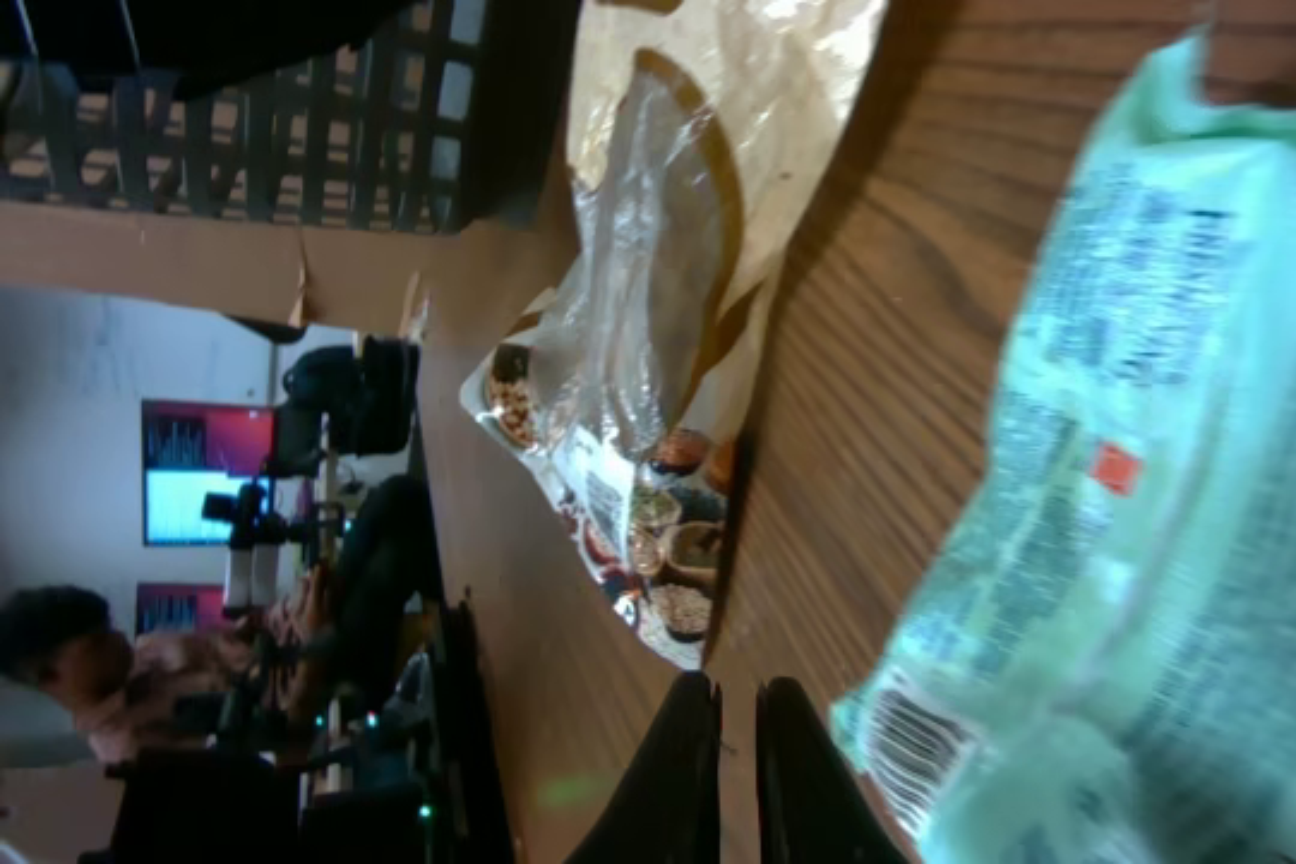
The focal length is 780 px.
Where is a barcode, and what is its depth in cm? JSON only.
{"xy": [920, 745], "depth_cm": 11.5}
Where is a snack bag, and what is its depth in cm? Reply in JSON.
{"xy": [1208, 670], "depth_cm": 8.0}
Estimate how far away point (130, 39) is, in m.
0.189
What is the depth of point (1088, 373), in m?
0.094
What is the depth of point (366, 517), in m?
1.860
